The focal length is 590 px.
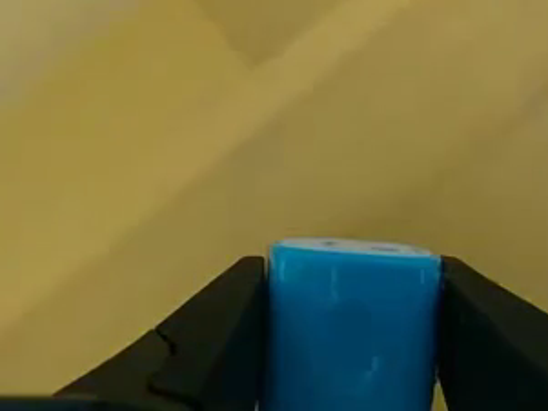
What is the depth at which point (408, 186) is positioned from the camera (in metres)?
0.130

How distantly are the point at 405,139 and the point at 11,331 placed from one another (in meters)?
0.103

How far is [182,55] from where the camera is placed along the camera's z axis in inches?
5.60

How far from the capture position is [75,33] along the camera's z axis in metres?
0.146

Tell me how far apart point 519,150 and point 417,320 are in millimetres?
57

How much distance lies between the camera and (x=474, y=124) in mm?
129

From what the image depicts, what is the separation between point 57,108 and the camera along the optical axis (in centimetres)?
14.6

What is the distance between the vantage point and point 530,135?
12.7 cm

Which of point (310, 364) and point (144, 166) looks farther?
point (144, 166)

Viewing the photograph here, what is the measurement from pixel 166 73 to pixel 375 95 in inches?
1.99

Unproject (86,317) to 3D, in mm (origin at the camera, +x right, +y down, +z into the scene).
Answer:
(-44, 26, 139)

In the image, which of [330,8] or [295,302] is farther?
[330,8]

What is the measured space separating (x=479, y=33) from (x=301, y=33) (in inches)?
1.61

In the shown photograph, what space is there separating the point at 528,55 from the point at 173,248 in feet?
0.301

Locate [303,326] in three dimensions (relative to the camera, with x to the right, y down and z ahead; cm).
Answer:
(0.5, 1.9, 9.2)

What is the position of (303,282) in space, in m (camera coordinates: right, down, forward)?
(0.005, 0.012, 0.092)

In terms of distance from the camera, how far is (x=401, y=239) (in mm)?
130

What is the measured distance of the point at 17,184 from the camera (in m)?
0.146

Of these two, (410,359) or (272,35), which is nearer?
(410,359)

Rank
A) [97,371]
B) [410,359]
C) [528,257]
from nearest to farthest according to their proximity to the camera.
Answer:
1. [97,371]
2. [410,359]
3. [528,257]

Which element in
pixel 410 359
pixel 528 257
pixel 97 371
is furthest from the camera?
pixel 528 257

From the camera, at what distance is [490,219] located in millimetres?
127
